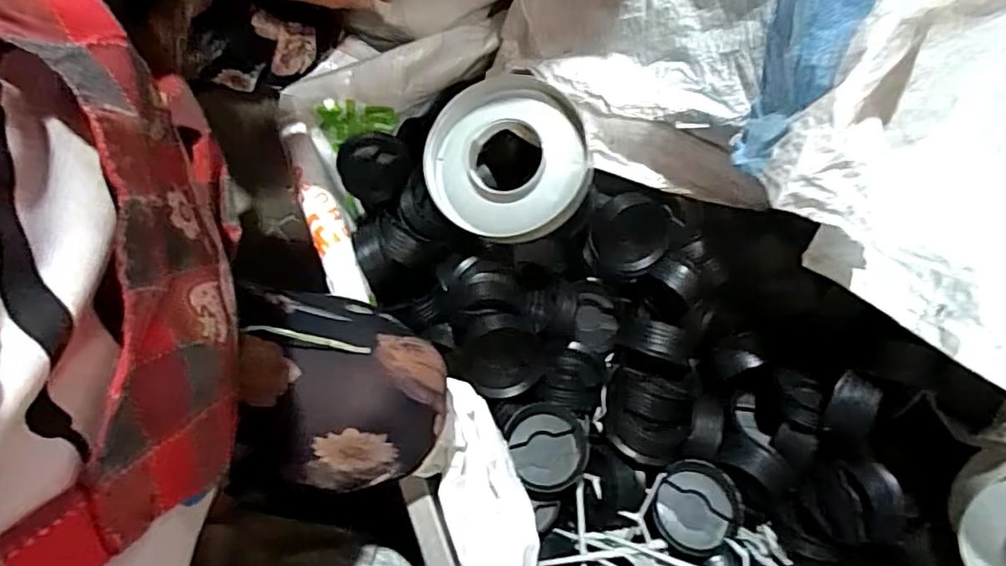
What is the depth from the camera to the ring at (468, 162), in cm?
57.2
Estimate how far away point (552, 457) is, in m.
0.531
